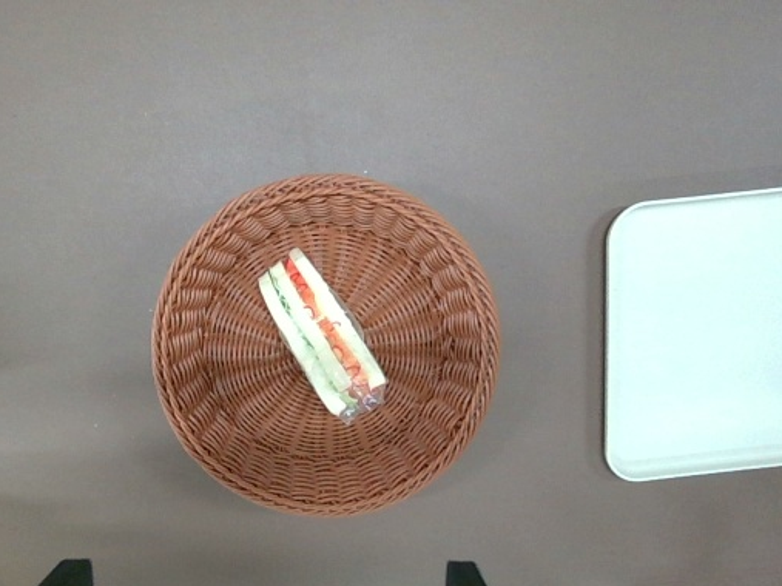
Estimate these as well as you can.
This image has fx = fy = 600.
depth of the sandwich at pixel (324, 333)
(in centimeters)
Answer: 45.7 centimeters
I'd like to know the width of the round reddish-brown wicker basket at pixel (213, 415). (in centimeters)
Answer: 28.9 centimeters
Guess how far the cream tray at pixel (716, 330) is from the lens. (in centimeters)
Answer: 55.7 centimeters
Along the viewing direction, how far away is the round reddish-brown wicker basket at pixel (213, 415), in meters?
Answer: 0.546 meters
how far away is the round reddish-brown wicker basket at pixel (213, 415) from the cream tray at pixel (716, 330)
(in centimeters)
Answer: 47.5 centimeters
